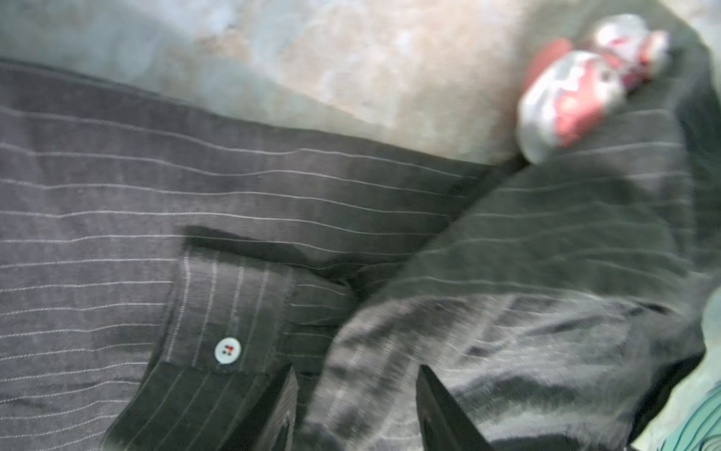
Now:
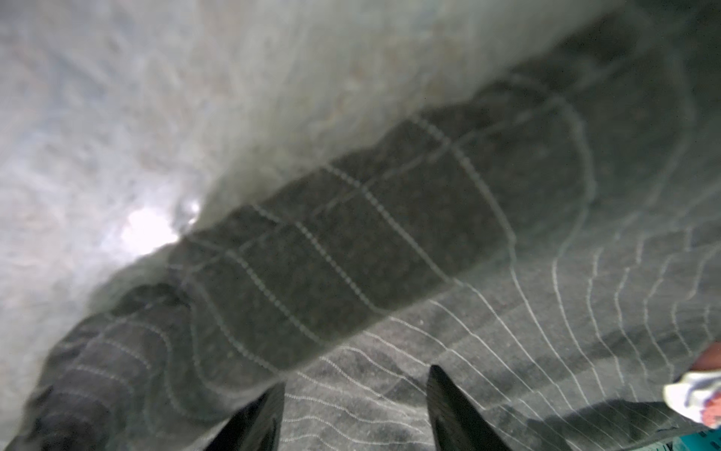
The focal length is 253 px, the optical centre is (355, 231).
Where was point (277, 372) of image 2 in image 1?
moved
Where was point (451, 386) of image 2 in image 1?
on the gripper
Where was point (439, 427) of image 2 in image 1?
on the gripper
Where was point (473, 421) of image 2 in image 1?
on the gripper
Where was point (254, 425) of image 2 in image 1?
on the gripper
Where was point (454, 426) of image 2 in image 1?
on the gripper
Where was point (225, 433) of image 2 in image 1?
on the gripper
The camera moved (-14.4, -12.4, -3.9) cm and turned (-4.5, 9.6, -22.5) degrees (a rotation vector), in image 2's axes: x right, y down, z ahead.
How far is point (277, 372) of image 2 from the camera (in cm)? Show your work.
Match in image 1: it moved, so can't triangulate
Estimated depth ~ 7.6 cm
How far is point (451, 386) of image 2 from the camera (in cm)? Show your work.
Match in image 1: it moves with the camera, so can't triangulate
Estimated depth ~ 7.9 cm
